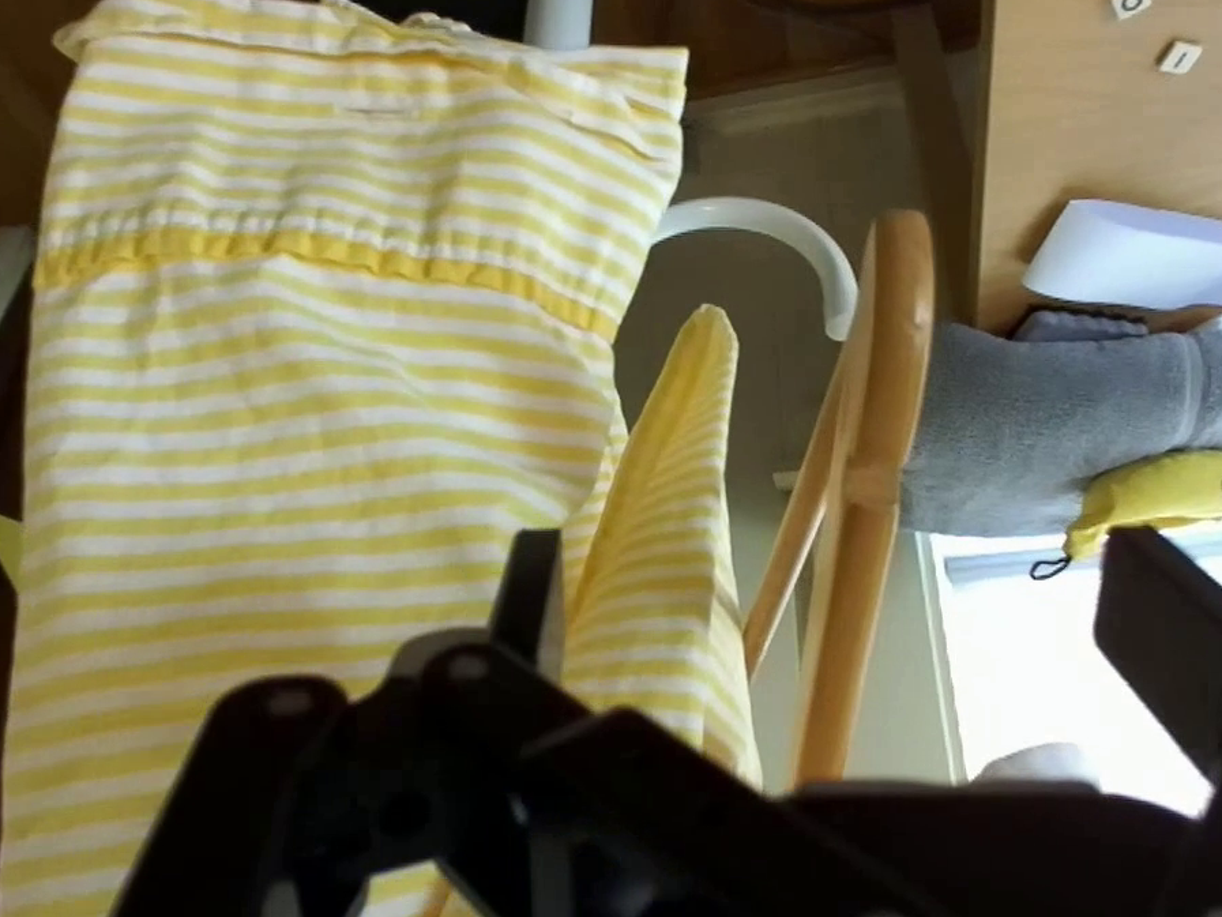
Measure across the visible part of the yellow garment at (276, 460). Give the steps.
Actual size ≈ 16.1 cm
Edge pixels: (26, 450), (720, 479)
Apparent size = sqrt((720 - 26)^2 + (479 - 450)^2) = 695 px
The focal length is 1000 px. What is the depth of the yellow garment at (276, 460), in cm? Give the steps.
Depth = focal length * actual size / apparent size = 1000 * 16.1 / 695 = 23.2 cm
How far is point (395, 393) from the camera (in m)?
0.221
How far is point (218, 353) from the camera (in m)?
0.218
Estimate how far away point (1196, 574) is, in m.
0.136
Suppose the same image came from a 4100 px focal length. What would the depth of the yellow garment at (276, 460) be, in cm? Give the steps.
Depth = focal length * actual size / apparent size = 4100 * 16.1 / 695 = 95.0 cm
